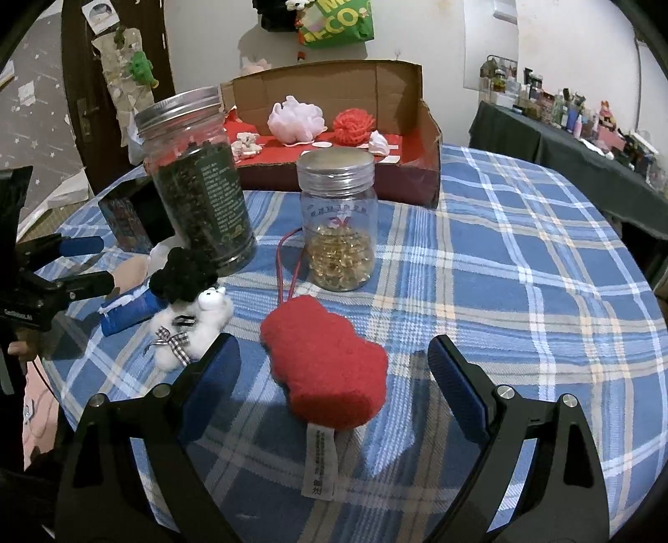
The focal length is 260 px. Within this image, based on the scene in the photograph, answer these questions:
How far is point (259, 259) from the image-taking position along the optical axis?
185 mm

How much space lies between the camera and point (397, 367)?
11.8 centimetres

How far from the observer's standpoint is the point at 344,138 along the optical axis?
359mm

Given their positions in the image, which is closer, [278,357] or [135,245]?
[278,357]

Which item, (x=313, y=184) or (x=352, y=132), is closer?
(x=313, y=184)

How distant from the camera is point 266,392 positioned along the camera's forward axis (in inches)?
4.41

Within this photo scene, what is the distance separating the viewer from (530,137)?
0.517 metres

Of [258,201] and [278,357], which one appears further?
[258,201]

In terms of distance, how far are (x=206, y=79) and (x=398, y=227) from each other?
1.682 meters

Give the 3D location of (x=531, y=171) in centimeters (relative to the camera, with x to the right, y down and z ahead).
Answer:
(31.8, -15.2, 29.9)

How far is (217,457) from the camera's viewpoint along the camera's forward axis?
0.085 metres

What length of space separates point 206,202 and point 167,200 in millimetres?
27

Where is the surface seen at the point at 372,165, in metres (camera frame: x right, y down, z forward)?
(0.020, -0.050, 0.119)

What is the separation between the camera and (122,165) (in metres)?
0.999

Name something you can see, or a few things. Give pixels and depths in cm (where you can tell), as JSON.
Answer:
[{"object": "black hat", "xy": [183, 276], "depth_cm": 13.3}, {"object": "blue soft roll", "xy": [129, 311], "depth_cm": 13.8}, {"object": "cluttered dark side table", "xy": [585, 141]}, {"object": "red plush", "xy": [326, 363], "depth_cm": 9.3}]

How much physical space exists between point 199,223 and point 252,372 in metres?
0.095

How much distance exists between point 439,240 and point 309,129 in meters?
0.286

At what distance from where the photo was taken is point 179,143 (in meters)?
0.111
